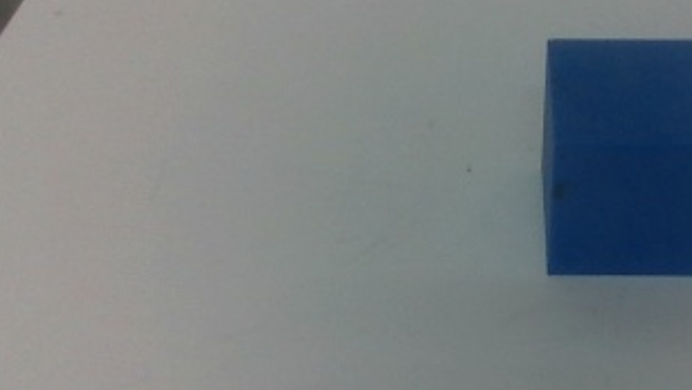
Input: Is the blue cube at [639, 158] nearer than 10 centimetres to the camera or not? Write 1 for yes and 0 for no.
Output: 0
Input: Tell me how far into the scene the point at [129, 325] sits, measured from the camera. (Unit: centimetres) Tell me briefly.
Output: The point at [129, 325] has a depth from the camera of 29.0 centimetres.
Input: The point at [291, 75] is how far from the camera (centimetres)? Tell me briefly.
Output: Seen from the camera, the point at [291, 75] lies at a depth of 37.5 centimetres.
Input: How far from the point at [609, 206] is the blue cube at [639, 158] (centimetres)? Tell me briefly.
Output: The straight-line distance between the blue cube at [639, 158] and the point at [609, 206] is 1.8 centimetres.
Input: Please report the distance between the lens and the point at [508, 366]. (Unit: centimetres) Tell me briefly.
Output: The distance from the camera to the point at [508, 366] is 26.3 centimetres.
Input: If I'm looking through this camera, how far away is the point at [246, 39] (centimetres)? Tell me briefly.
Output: In camera coordinates, the point at [246, 39] has a depth of 39.6 centimetres.
